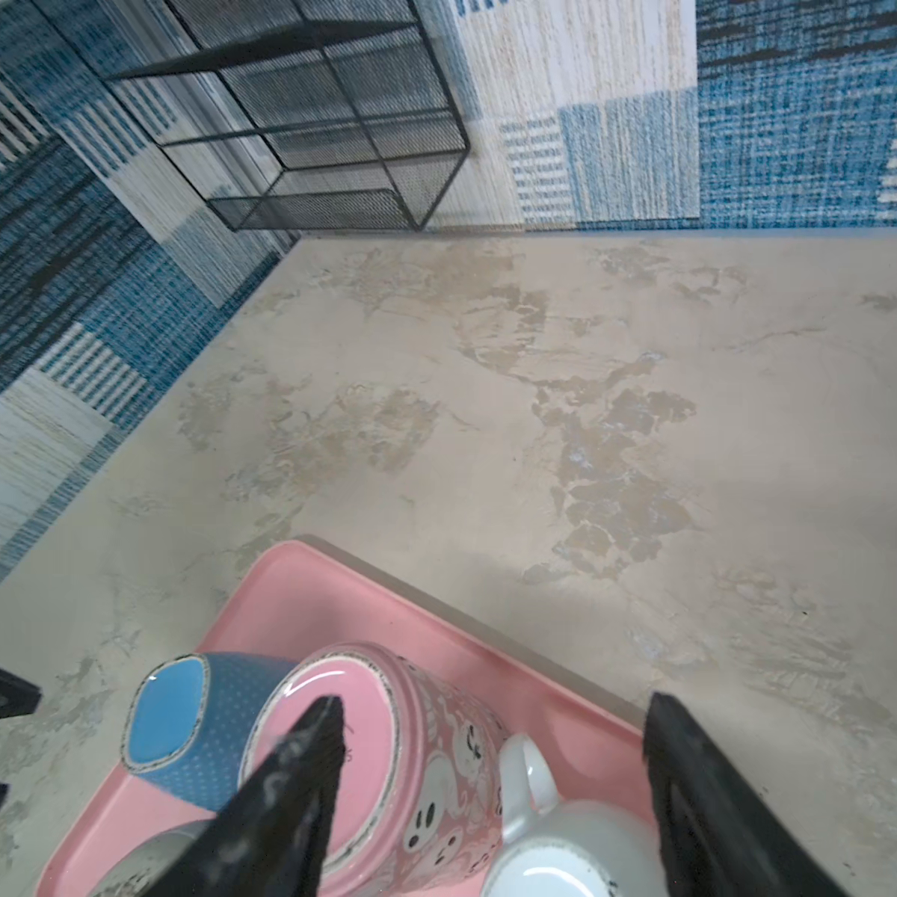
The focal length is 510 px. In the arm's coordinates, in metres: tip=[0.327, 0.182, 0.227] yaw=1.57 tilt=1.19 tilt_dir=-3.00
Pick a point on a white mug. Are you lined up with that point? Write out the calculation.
White mug: pixel (580, 848)
Where the gripper would land, going straight down: (611, 810)
Error right in the picture: about -0.008 m
Error up in the picture: about -0.012 m
Picture right, in the arm's axes = (cos(yaw), sin(yaw)) = (cos(1.57), sin(1.57)) = (0.001, 1.000)
Picture up, in the arm's axes = (-sin(yaw), cos(yaw)) = (-1.000, 0.001)
Move = error right * picture right + error up * picture up = -0.008 * (0.001, 1.000) + (-0.012) * (-1.000, 0.001) = (0.012, -0.008) m
Goal = tip + move = (0.327, 0.182) + (0.012, -0.008) = (0.339, 0.174) m
Length of the move = sqrt(0.012^2 + (-0.008)^2) = 0.014 m
Lined up (within 0.02 m)? 0.014 < 0.02, so yes
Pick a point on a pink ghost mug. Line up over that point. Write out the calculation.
Pink ghost mug: pixel (415, 833)
Where the gripper would land, going straight down: (611, 810)
Error right in the picture: about -0.070 m
Error up in the picture: about -0.006 m
Picture right, in the arm's axes = (cos(yaw), sin(yaw)) = (cos(1.57), sin(1.57)) = (0.001, 1.000)
Picture up, in the arm's axes = (-sin(yaw), cos(yaw)) = (-1.000, 0.001)
Move = error right * picture right + error up * picture up = -0.070 * (0.001, 1.000) + (-0.006) * (-1.000, 0.001) = (0.006, -0.070) m
Goal = tip + move = (0.327, 0.182) + (0.006, -0.070) = (0.333, 0.112) m
Length of the move = sqrt(0.006^2 + (-0.070)^2) = 0.070 m
Already lined up (within 0.02 m)? 0.070 >= 0.02, so no
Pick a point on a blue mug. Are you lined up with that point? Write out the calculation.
Blue mug: pixel (201, 699)
Where the gripper would land, going straight down: (611, 810)
Error right in the picture: about -0.189 m
Error up in the picture: about 0.048 m
Picture right, in the arm's axes = (cos(yaw), sin(yaw)) = (cos(1.57), sin(1.57)) = (0.001, 1.000)
Picture up, in the arm's axes = (-sin(yaw), cos(yaw)) = (-1.000, 0.001)
Move = error right * picture right + error up * picture up = -0.189 * (0.001, 1.000) + 0.048 * (-1.000, 0.001) = (-0.048, -0.189) m
Goal = tip + move = (0.327, 0.182) + (-0.048, -0.189) = (0.279, -0.007) m
Length of the move = sqrt((-0.048)^2 + (-0.189)^2) = 0.195 m
Lined up (within 0.02 m)? 0.195 >= 0.02, so no
